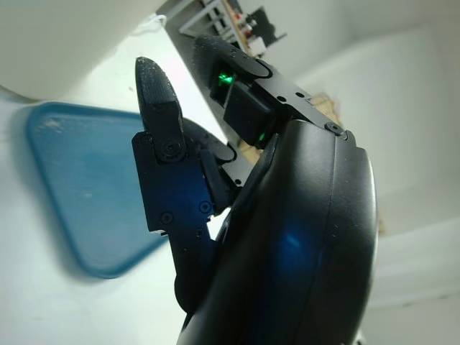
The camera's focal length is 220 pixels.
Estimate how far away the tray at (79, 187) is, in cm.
21.6
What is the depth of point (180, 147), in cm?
7.9
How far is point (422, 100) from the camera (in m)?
2.99
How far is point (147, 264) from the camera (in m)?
0.24
